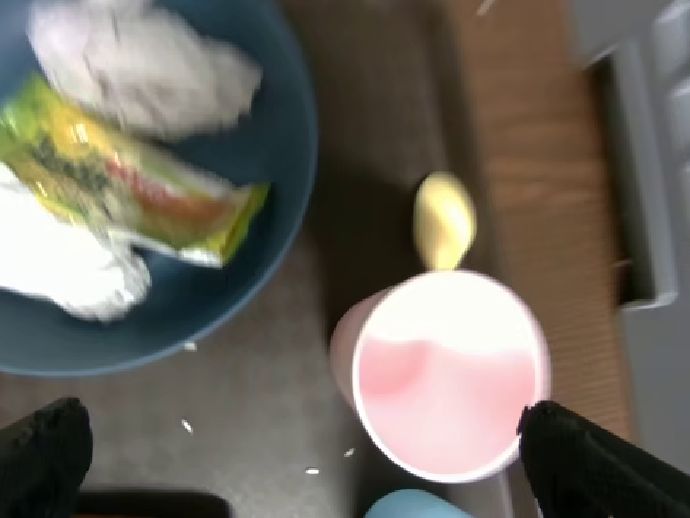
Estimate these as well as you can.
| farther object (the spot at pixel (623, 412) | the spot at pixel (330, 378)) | The spot at pixel (623, 412). |
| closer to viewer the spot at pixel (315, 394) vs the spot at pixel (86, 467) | The spot at pixel (86, 467). |
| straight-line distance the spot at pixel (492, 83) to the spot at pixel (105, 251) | 24.0 centimeters. |
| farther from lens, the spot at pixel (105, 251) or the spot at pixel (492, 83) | The spot at pixel (492, 83). |
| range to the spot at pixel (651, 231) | 28.2 centimeters. |
